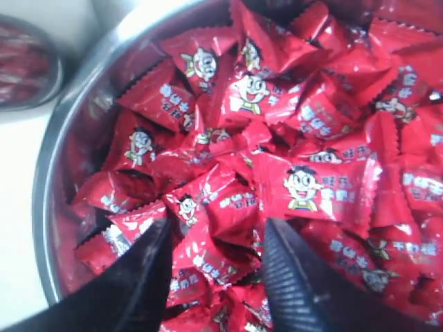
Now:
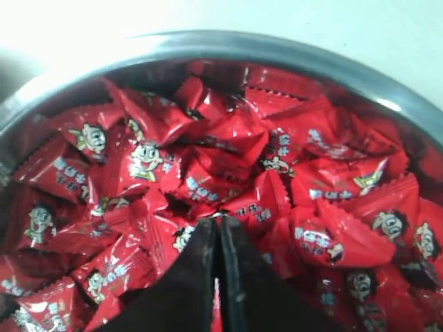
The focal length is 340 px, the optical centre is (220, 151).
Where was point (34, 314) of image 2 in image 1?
[125, 232]
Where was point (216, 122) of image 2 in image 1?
[335, 55]
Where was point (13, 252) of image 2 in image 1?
[113, 171]
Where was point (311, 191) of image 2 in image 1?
[432, 136]
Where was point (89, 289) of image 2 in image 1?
[180, 212]
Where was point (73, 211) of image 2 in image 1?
[171, 139]
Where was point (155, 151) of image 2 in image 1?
[262, 82]
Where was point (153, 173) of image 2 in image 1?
[258, 105]
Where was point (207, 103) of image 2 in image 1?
[329, 33]
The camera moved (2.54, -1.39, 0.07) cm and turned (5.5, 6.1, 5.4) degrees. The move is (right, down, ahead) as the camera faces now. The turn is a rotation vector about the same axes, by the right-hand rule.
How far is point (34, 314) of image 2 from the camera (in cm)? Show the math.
In image 1: (125, 232)
Lens distortion: small
With the camera's turn undone = (125, 232) rotated by (-5.5, -6.1, -5.4) degrees = (91, 282)
Disparity in x = 91 - 34 = 57 px
Pixels from centre = 91 - 220 = -129 px
Depth = (focal length × move right - pixels from centre × move ahead) / disparity = (340 × 2.54 - (-129) × 0.07) / 57 = (863.6 - (-9.03)) / 57 = 872.63 / 57 = 15.3 cm
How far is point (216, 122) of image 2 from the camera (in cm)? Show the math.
In image 1: (335, 55)
Lens distortion: small
With the camera's turn undone = (335, 55) rotated by (-5.5, -6.1, -5.4) degrees = (286, 83)
Disparity in x = 286 - 216 = 70 px
Pixels from centre = 286 - 220 = 66 px
Depth = (focal length × move right - pixels from centre × move ahead) / disparity = (340 × 2.54 - 66 × 0.07) / 70 = (863.6 - 4.62) / 70 = 858.98 / 70 = 12.3 cm
